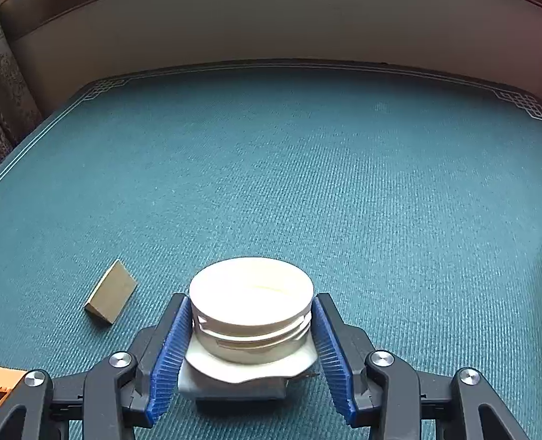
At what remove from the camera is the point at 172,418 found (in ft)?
0.384

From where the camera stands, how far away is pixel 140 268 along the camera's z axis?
0.179m

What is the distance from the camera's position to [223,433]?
4.40 inches

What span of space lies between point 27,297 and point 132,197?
0.116 metres

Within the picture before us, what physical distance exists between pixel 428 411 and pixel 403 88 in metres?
0.342

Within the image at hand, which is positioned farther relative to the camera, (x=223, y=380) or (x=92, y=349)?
(x=92, y=349)

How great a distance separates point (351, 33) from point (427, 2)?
0.390 feet

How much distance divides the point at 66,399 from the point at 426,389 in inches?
3.96

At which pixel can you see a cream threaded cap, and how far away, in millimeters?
(251, 309), 107 millimeters

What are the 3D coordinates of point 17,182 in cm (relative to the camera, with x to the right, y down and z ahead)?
(-30.0, -4.5, 27.1)

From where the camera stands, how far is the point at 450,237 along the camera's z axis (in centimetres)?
17.3

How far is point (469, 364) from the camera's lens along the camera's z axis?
119 mm

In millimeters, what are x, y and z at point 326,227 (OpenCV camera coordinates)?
(34, 5, 188)

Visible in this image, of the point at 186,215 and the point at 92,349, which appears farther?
the point at 186,215

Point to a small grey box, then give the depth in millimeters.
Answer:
(232, 386), 107 millimeters

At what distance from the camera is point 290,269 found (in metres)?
0.132

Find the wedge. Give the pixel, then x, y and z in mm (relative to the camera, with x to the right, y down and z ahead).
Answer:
(111, 291), at (-87, 40, 148)

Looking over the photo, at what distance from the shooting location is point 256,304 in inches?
4.28

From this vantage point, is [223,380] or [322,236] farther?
[322,236]

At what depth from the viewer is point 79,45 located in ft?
1.361
